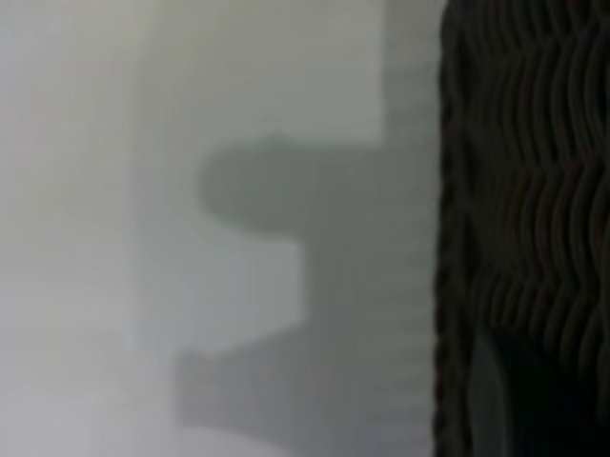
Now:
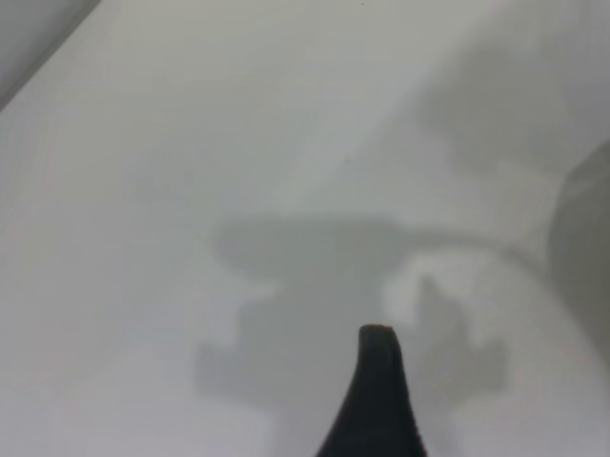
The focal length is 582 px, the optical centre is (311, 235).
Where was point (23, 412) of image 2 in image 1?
out of view
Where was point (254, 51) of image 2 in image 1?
out of view
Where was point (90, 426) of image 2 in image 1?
out of view
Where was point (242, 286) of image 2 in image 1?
[80, 262]
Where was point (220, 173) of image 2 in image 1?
[118, 97]
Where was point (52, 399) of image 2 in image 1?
out of view
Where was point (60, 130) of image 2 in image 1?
out of view
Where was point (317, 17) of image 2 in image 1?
out of view
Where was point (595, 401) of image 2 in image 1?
out of view
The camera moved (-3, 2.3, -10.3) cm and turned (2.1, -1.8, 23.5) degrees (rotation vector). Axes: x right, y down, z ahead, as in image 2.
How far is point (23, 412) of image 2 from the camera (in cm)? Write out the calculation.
Match in image 1: out of view, so can't triangulate
Depth by eye ~ 33.4 cm
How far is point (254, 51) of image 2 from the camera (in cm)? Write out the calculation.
Match in image 1: out of view, so can't triangulate
Depth by eye ~ 34.3 cm
